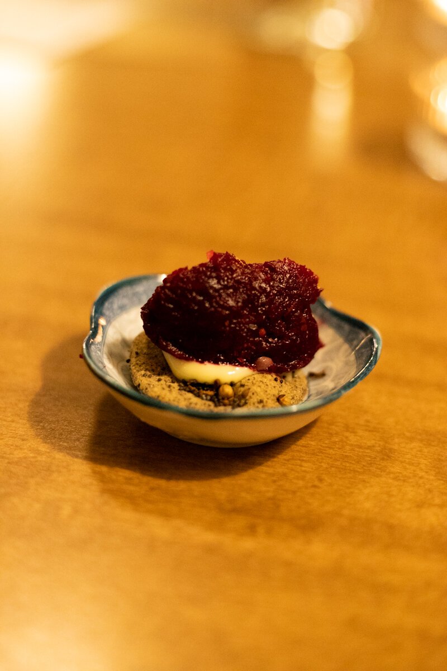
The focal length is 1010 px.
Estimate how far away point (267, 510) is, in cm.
30.7
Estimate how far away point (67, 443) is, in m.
0.330
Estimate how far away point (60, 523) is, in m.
0.297
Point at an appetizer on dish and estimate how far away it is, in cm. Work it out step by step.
Position in the image: (228, 335)
Endpoints: (130, 363), (319, 294)
Size in pixels = sqrt((319 - 130)^2 + (363 - 294)^2) = 201 px
Actual size: about 6.5 cm
Distance = focal length * actual size / size in pixels = 1010 * 6.5 / 201 = 32.7 cm
